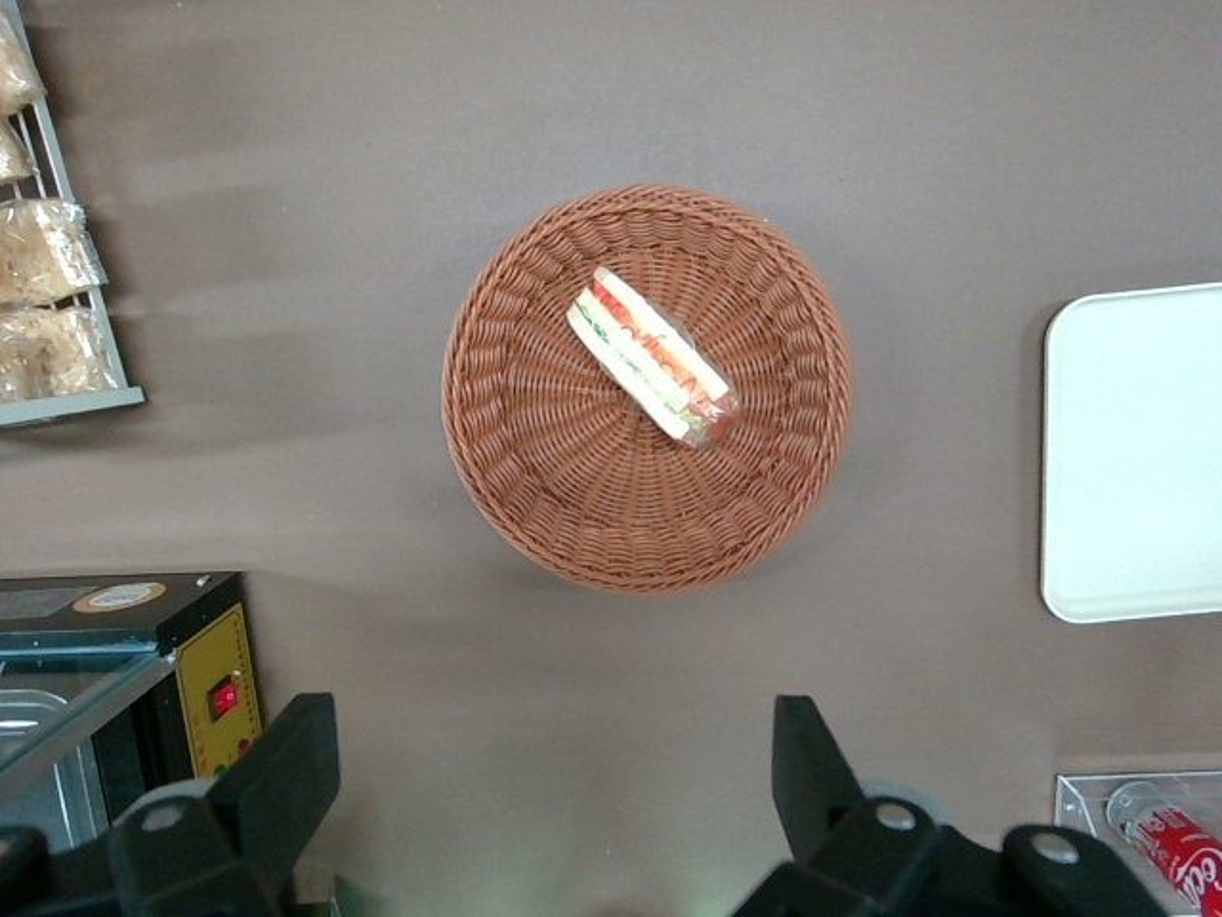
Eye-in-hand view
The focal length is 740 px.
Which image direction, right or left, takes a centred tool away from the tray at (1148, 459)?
left
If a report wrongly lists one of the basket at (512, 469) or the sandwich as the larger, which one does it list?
the sandwich
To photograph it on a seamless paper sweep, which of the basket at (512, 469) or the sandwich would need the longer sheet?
the basket
